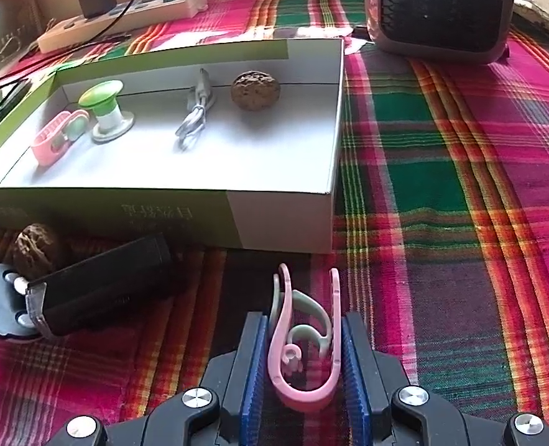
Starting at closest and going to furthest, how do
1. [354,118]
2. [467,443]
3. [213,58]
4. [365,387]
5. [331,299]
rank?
1. [467,443]
2. [365,387]
3. [331,299]
4. [354,118]
5. [213,58]

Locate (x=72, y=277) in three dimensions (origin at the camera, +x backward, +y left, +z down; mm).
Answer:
(-133, 79, 21)

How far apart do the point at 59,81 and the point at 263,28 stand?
0.199 m

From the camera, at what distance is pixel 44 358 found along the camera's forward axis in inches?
5.47

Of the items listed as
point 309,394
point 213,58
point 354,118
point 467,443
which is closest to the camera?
point 467,443

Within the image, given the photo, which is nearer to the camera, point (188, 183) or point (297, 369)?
point (297, 369)

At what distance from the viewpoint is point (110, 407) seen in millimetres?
123

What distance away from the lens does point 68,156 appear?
0.774 ft

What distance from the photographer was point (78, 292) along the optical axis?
0.429 feet

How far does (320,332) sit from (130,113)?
208 millimetres

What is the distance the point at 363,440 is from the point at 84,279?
11.4 cm

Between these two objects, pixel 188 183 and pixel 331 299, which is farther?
pixel 188 183

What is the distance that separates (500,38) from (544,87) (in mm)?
57

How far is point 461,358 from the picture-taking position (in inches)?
4.71

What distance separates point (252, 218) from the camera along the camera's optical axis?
0.148m

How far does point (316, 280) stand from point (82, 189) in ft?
0.351

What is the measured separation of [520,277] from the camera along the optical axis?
0.137m

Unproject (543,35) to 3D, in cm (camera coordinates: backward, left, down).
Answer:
(-32.1, -30.5, -22.0)

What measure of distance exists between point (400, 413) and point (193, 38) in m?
0.369

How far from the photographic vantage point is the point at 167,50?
0.813 ft

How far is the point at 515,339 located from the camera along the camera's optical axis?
0.392 ft

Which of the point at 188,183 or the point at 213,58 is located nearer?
the point at 188,183

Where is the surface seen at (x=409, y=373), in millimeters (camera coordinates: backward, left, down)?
(-120, -46, 52)
